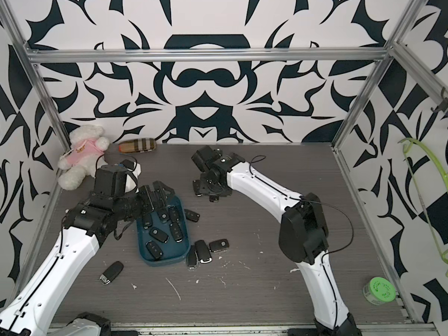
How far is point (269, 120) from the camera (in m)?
1.174
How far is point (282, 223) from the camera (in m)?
0.567
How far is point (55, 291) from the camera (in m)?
0.439
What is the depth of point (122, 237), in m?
0.665
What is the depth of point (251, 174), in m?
0.662
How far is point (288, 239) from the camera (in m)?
0.578
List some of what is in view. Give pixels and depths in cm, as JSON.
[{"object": "black car key", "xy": [114, 271], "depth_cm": 87.0}, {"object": "black car key", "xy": [204, 256], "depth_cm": 90.2}, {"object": "black car key in box", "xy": [174, 218], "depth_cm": 98.0}, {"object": "black car key", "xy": [222, 245], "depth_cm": 92.4}, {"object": "black car key right side", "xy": [176, 227], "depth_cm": 96.0}, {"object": "black flip key silver end", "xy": [192, 261], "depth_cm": 89.5}]
